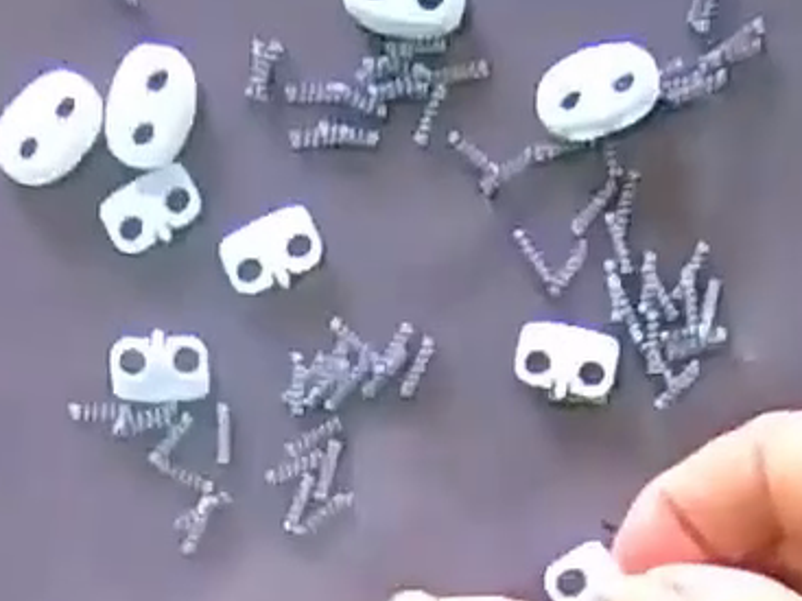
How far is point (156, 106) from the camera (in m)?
0.267
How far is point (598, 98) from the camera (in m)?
0.262
